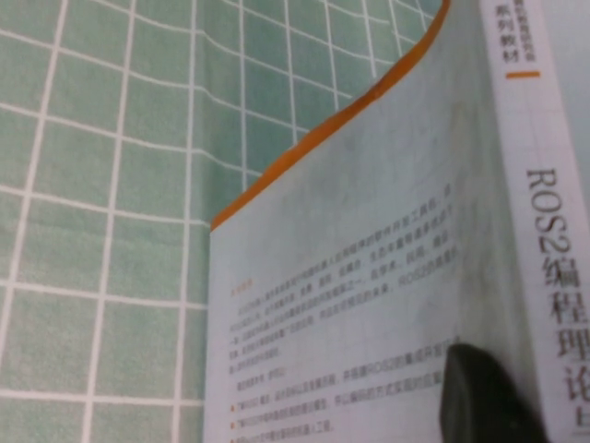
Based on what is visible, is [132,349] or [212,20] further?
[212,20]

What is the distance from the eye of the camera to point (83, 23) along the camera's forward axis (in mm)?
330

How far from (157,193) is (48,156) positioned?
58mm

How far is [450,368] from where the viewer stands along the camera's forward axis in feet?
0.357

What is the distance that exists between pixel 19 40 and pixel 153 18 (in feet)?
0.279

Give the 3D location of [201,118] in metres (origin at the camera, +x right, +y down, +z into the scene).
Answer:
(-0.054, -0.069, 0.348)

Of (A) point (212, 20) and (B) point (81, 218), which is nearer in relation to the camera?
(B) point (81, 218)

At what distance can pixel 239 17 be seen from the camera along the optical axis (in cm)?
39.7

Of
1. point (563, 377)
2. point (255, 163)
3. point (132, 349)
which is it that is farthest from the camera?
point (255, 163)

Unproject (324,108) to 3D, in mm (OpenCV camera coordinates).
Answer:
(27, -88, 407)

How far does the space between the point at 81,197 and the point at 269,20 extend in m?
0.206

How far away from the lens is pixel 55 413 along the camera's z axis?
24.4 cm

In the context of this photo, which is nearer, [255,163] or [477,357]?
[477,357]

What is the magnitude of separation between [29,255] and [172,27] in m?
0.178

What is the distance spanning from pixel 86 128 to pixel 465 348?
0.840ft

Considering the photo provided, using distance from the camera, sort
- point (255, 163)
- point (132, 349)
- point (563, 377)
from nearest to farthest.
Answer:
point (563, 377) < point (132, 349) < point (255, 163)

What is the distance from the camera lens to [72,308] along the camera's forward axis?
0.267 metres

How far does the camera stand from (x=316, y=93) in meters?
0.409

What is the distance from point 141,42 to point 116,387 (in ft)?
0.678

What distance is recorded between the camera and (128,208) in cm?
30.1

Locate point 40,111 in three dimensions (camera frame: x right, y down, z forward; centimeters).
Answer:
(-13.1, -6.2, 29.6)

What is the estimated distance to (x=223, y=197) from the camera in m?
0.332

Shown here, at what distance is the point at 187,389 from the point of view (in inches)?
10.87
